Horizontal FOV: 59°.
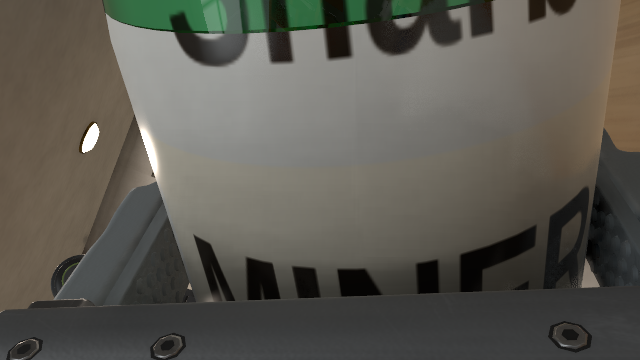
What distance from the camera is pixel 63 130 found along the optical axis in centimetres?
481.5

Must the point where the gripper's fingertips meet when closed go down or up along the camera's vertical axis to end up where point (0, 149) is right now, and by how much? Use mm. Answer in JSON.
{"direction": "up", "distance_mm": 194}

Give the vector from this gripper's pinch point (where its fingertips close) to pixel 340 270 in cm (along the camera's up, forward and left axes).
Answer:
(-2.3, -7.6, 1.3)

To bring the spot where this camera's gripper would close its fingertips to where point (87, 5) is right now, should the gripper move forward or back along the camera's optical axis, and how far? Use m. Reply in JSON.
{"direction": "forward", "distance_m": 4.055}

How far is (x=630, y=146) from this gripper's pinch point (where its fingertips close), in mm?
337

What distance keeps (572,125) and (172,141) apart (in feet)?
0.201

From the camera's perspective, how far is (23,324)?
8.2 cm

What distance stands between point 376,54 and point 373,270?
3.4 cm

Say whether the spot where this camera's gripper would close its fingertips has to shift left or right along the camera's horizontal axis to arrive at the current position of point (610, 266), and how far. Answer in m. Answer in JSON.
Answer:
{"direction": "right", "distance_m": 0.040}

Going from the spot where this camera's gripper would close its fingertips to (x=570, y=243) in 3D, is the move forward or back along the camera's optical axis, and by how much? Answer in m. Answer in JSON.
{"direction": "back", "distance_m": 0.063}

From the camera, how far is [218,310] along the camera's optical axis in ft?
0.260

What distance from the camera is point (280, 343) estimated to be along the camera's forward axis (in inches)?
2.85

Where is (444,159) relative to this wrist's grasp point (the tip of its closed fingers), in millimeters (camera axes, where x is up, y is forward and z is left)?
(-6, -86, -1)

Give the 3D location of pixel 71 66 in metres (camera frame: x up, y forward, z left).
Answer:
(0.885, 4.398, 1.938)

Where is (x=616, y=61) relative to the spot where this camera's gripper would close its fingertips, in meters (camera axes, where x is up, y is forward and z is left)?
(0.093, 0.321, -0.238)

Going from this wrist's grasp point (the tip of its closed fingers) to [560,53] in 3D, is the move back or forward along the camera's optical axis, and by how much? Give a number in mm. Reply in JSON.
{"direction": "back", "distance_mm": 86}

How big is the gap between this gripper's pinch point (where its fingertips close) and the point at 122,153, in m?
7.596

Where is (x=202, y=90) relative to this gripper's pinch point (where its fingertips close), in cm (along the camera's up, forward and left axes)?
(0.3, -8.5, 3.2)

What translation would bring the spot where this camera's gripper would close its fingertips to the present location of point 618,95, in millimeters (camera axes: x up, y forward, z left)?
(60, 298, -228)
